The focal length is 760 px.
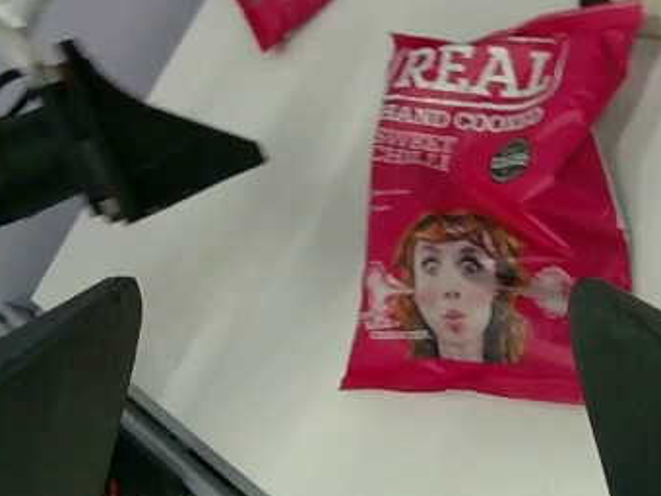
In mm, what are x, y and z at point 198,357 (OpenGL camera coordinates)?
(-109, -90, -642)

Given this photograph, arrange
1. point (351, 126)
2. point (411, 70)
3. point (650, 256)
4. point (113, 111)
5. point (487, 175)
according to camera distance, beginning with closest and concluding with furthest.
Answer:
point (113, 111) < point (650, 256) < point (487, 175) < point (411, 70) < point (351, 126)

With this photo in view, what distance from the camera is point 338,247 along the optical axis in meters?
0.590

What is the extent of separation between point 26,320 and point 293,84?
397 millimetres

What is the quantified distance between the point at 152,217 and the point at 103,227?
0.267 feet

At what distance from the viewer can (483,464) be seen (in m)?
0.449

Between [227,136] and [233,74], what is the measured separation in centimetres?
37.7

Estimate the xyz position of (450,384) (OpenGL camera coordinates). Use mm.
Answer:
(73, -82, -464)

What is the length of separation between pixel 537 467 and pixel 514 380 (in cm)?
4.9

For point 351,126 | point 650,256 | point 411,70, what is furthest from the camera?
point 351,126

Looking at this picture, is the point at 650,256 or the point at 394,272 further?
the point at 394,272

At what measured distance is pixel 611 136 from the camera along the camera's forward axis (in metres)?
0.478

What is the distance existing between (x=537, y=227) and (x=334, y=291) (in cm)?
18.3

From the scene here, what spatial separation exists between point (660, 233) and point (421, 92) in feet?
0.598

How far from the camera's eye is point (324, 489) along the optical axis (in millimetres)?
512

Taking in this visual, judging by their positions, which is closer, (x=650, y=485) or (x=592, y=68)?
(x=650, y=485)

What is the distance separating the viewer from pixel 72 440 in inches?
4.65

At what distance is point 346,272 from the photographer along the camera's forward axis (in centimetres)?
57.5

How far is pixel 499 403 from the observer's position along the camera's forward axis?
45.7 cm

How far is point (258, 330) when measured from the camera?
609mm

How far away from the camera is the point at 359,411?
519 mm

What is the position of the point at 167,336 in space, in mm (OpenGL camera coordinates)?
(-142, -76, -678)
